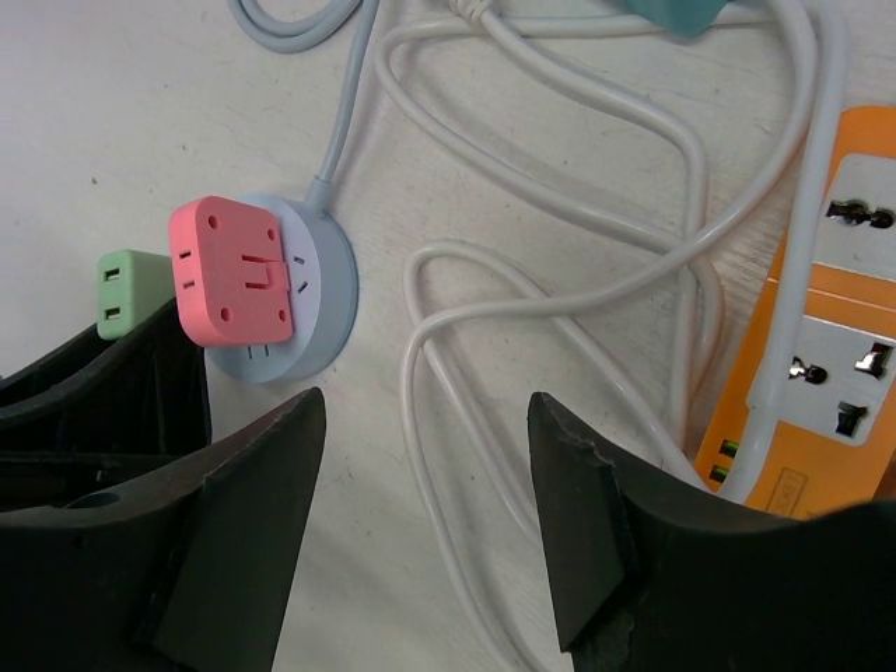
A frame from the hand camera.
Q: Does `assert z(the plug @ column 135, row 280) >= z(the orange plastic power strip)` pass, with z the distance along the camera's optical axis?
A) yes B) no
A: A)
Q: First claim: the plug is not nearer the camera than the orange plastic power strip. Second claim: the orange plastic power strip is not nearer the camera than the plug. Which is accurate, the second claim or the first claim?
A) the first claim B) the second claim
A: A)
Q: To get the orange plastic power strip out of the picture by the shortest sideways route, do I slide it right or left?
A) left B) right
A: B)
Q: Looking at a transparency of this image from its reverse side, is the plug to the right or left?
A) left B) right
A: B)
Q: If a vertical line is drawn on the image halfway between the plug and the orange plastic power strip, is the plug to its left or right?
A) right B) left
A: B)
